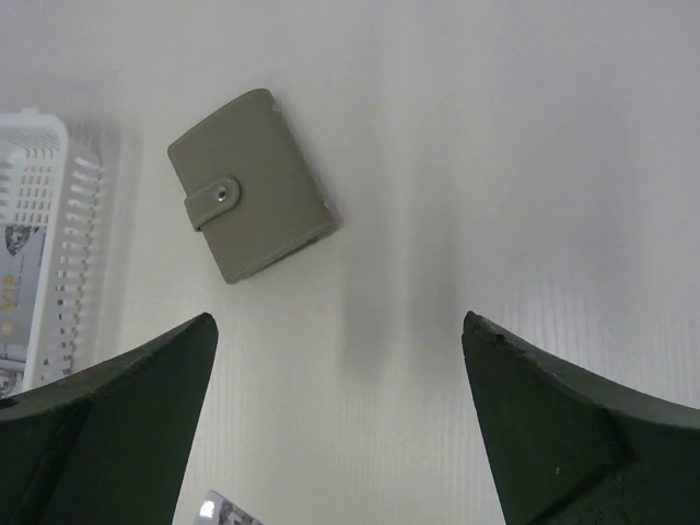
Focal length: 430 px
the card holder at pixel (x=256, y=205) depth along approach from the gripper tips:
12 centimeters.
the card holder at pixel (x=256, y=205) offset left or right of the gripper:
5 centimeters to the left.
